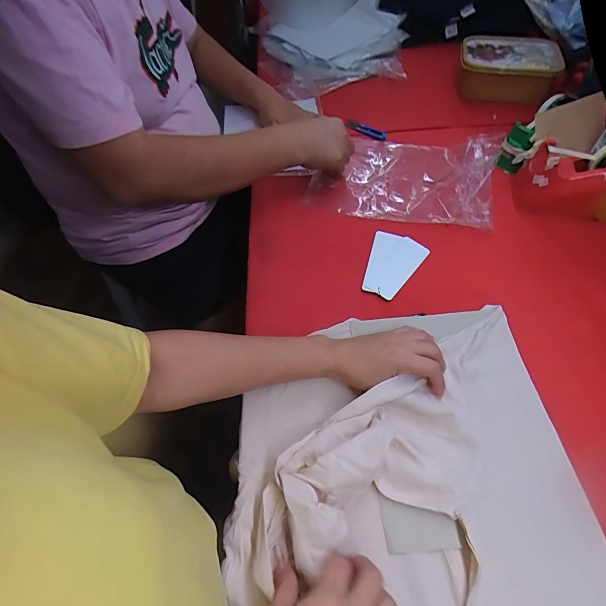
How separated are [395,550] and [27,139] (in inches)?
28.00

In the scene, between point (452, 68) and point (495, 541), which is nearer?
point (495, 541)

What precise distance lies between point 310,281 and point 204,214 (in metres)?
0.325

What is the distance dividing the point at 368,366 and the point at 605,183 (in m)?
0.466

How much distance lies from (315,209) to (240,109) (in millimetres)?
386

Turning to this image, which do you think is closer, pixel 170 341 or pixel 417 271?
pixel 170 341

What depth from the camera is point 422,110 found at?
103.2 centimetres

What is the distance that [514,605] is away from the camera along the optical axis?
305 millimetres

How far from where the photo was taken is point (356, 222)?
581 millimetres

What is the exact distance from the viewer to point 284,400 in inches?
16.46

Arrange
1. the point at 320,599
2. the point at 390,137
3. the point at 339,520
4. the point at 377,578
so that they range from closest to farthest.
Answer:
1. the point at 320,599
2. the point at 377,578
3. the point at 339,520
4. the point at 390,137

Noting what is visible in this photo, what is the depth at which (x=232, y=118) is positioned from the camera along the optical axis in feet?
2.673

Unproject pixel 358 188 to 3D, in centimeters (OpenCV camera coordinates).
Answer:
(9.7, -20.3, 62.6)

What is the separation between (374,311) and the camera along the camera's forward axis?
0.486 metres

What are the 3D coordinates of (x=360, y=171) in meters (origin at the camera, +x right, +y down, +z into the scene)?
(0.111, -0.256, 0.688)

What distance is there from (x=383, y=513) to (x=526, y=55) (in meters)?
0.921

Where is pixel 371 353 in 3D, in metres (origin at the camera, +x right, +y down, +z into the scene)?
(0.076, 0.056, 0.395)

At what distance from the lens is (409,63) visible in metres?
0.930

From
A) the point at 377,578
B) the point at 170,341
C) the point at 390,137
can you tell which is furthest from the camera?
the point at 390,137

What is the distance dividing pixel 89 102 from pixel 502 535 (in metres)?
0.638

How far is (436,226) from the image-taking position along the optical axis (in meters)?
0.557

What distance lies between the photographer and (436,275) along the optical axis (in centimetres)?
51.9

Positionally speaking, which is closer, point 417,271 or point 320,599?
point 320,599
